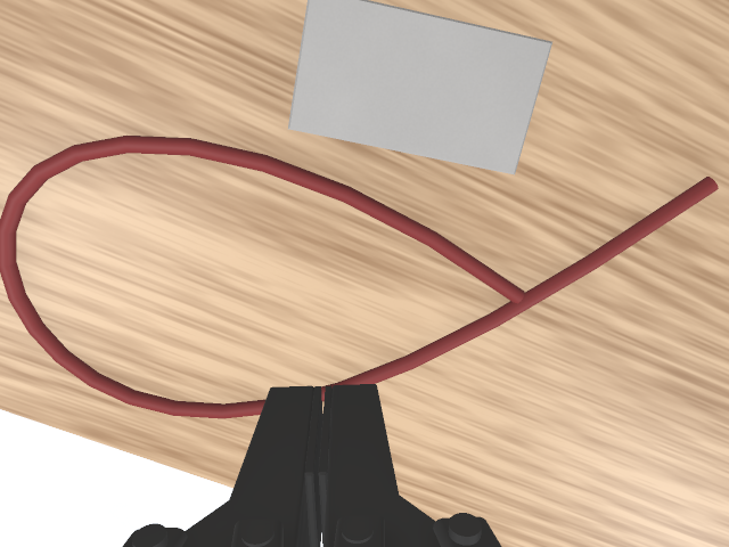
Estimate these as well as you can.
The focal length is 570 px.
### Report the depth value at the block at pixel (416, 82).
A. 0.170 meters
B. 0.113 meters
A. 0.170 meters

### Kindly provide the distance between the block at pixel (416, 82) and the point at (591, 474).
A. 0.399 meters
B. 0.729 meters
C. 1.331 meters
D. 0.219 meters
D. 0.219 meters

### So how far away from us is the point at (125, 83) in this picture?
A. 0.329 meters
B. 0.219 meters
B. 0.219 meters

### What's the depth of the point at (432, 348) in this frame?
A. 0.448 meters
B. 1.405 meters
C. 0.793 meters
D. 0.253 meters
D. 0.253 meters

